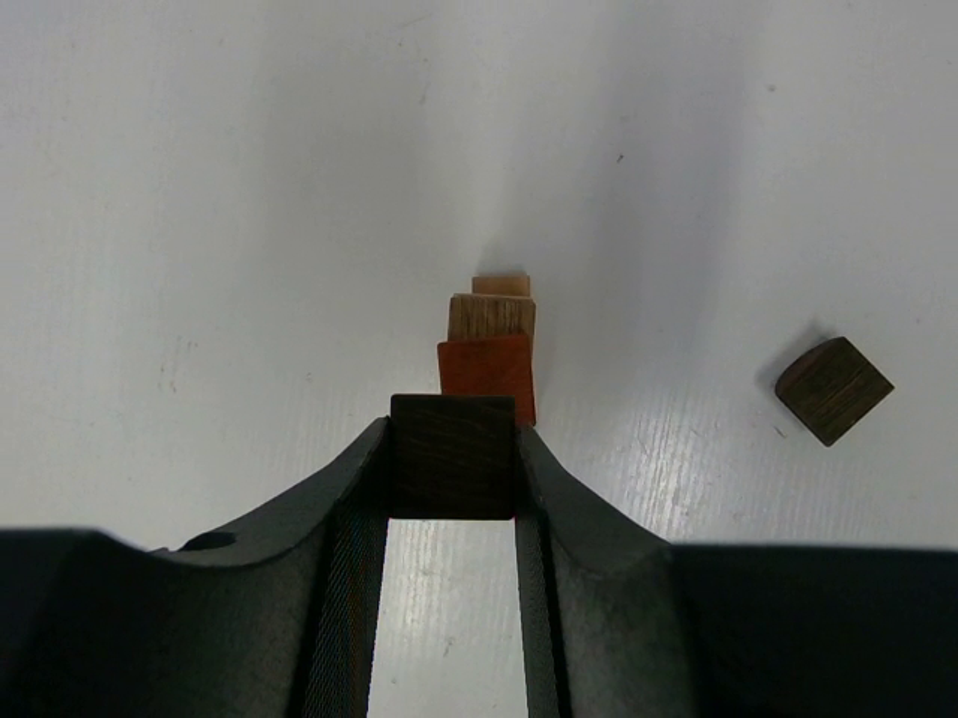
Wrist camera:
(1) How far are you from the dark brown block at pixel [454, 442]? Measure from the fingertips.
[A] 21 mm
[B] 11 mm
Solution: B
